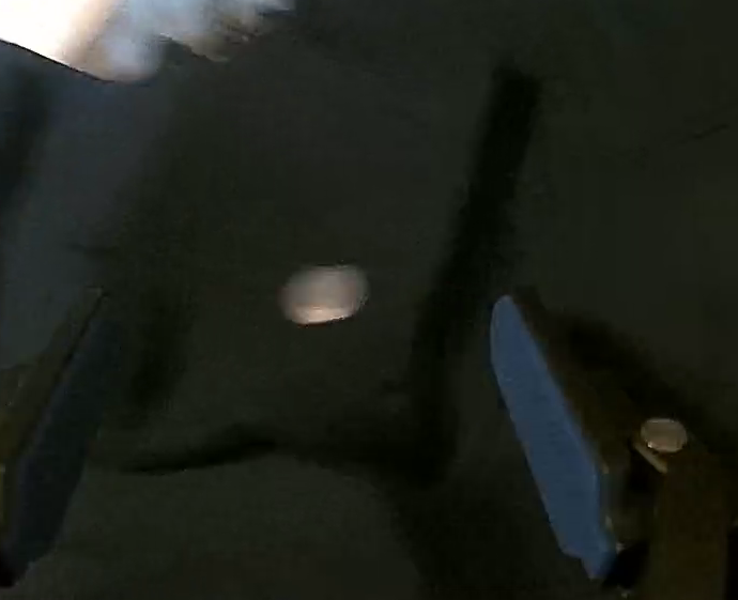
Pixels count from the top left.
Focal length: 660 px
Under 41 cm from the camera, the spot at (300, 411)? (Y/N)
Y
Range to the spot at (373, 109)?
19.2 cm
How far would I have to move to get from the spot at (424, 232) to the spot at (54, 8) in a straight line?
44.8 cm
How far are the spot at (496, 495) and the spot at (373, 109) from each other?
11.8 cm
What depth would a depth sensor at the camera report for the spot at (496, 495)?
13.8 cm
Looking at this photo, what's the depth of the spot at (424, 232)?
16.9 cm
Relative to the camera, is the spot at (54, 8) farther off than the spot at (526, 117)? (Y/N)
Y
